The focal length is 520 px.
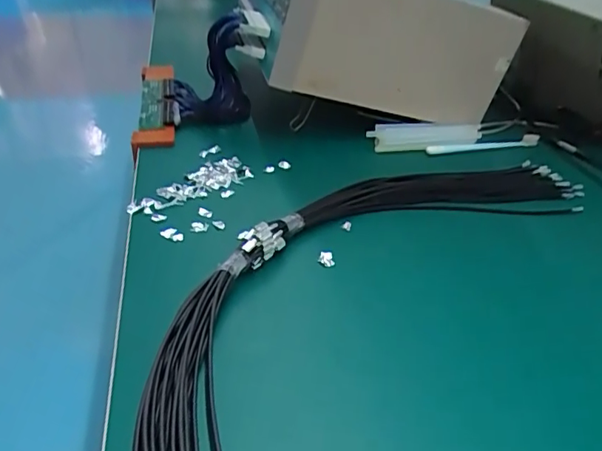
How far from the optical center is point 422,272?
54.0 cm

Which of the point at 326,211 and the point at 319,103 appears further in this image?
the point at 319,103

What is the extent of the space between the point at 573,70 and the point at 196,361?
72.2cm

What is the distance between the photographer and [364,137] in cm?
76.6

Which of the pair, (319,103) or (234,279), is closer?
(234,279)

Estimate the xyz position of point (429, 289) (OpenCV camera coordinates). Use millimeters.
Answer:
(130, 65, 524)

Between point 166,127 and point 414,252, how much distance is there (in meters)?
0.431

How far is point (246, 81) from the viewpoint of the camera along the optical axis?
2.771 ft

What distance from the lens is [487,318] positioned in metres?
0.491

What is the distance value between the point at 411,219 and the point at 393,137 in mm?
165

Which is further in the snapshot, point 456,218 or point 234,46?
point 234,46

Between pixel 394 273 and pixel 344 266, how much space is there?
54mm

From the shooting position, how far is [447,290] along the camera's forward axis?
521mm

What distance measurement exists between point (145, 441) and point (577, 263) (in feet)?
1.447

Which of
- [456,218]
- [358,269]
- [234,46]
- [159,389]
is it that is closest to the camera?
[159,389]

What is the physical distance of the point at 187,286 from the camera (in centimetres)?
58.0

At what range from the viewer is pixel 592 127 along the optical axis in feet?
2.644

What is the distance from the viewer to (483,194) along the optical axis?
64.7 centimetres

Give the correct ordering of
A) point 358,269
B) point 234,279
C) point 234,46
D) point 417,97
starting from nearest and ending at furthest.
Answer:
point 234,279, point 358,269, point 417,97, point 234,46

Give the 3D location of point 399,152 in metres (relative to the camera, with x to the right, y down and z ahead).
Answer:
(0.143, -0.105, 0.748)

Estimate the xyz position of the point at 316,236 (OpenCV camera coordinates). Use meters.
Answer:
(0.017, 0.012, 0.555)

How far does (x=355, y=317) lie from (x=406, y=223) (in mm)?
161

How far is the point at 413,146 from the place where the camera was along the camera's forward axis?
74.0 cm
